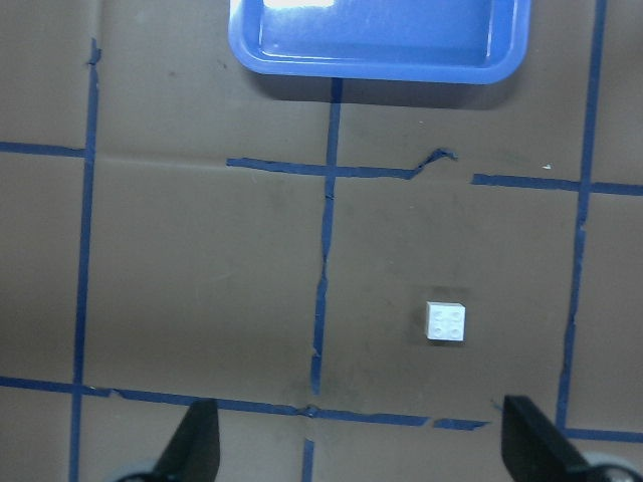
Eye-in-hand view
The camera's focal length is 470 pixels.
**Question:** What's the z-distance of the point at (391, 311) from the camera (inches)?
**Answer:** The point at (391, 311) lies at roughly 17.8 inches from the camera.

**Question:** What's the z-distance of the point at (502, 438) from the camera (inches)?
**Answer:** The point at (502, 438) lies at roughly 5.8 inches from the camera.

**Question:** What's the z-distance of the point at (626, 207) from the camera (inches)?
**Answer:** The point at (626, 207) lies at roughly 17.2 inches from the camera.

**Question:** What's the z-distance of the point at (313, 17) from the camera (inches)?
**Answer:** The point at (313, 17) lies at roughly 17.4 inches from the camera.

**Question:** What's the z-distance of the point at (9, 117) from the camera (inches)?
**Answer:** The point at (9, 117) lies at roughly 18.2 inches from the camera.

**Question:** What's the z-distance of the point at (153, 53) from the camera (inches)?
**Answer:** The point at (153, 53) lies at roughly 17.8 inches from the camera.

